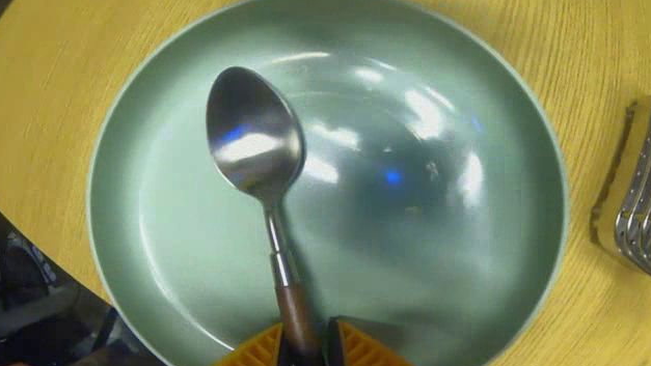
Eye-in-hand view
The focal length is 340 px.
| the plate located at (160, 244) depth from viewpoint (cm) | 14.7 |
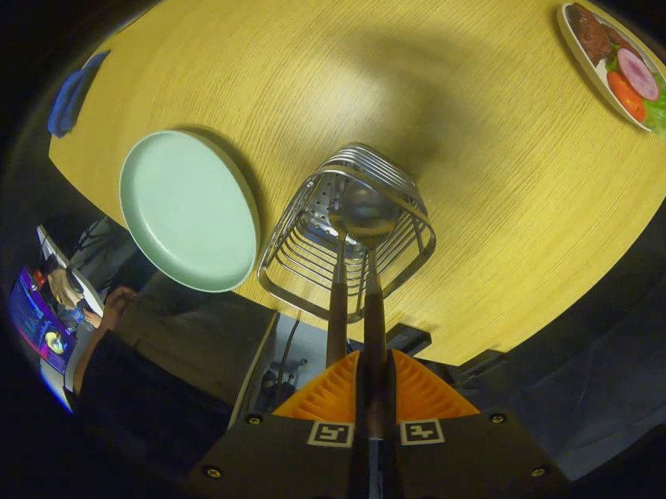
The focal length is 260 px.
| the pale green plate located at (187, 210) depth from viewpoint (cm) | 25.5 |
